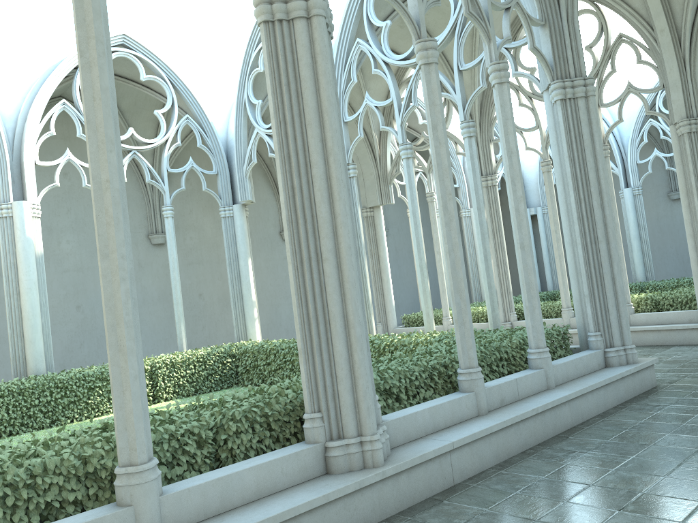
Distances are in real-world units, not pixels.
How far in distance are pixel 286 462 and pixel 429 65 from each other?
3.98 metres

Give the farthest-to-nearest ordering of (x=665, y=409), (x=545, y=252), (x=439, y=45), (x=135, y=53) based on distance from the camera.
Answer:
(x=545, y=252) > (x=135, y=53) > (x=439, y=45) > (x=665, y=409)

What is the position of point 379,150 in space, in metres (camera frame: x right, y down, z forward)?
(0.85, -3.09, 16.87)

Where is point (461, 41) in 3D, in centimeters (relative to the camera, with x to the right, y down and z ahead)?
(170, -335, 918)

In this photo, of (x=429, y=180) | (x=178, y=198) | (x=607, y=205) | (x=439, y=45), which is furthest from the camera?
(x=178, y=198)

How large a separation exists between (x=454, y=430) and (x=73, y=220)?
13.5 metres

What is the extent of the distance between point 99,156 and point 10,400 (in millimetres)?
7779

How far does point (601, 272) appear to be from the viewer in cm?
769

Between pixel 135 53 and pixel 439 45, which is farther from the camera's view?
pixel 135 53

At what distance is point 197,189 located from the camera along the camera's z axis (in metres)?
18.4

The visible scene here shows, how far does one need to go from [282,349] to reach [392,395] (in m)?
5.91

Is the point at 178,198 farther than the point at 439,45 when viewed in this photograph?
Yes

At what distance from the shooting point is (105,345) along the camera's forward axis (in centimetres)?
1594

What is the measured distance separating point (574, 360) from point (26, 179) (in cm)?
987

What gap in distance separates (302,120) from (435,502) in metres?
3.09

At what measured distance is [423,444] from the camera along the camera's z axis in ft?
16.2

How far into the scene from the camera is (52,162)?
11.6 metres

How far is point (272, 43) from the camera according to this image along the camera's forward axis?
15.3ft

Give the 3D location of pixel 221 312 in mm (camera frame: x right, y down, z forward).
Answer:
(-3885, 1544, 18374)

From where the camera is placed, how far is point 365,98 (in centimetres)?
1072

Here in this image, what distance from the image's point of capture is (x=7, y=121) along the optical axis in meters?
11.4

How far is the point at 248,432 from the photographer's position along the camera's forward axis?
4565 millimetres

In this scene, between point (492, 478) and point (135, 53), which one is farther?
point (135, 53)
